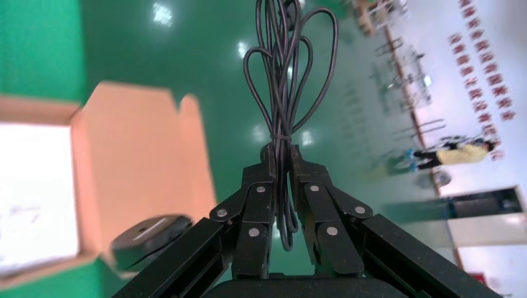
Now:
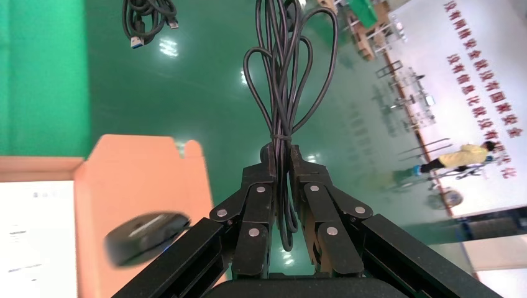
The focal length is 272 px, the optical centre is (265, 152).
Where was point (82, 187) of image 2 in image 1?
[80, 136]
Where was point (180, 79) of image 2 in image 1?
[178, 36]
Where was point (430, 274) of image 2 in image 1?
on the gripper
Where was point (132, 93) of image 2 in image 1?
[128, 45]
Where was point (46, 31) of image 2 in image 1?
out of view
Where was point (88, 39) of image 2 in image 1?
out of view
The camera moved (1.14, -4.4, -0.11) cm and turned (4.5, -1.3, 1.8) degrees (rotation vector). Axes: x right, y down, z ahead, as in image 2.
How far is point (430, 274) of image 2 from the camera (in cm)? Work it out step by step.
In image 1: it moves with the camera, so can't triangulate
Depth by eye: about 7.2 cm
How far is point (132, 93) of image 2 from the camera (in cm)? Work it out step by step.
In image 1: (128, 45)
Lens distortion: small
Without the rotation = (128, 45) rotated by (-4.5, 1.3, -1.8) degrees = (136, 74)
Parallax in y = 74 - 93 = -19 px
Pixels from centre = 74 - 152 = -78 px
Depth = (focal length * move down - pixels from centre * move ahead) / parallax = (272 * (-4.4) - (-78) * (-0.11)) / (-19) = (-1196.8 - 8.58) / (-19) = -1205.38 / (-19) = 63.4 cm
